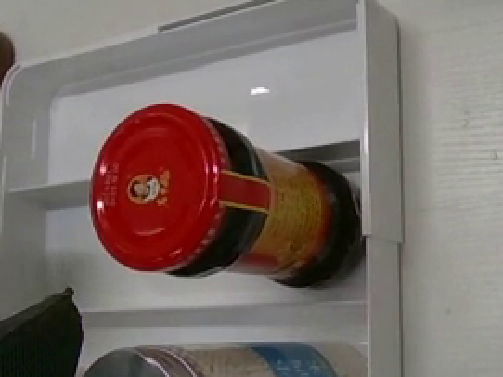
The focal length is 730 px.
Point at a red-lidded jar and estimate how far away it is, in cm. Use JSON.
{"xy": [186, 199], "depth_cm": 27.1}
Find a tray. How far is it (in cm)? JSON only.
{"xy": [297, 65], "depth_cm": 41.6}
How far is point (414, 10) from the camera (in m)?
0.39
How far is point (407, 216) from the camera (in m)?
0.38
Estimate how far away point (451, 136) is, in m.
0.37
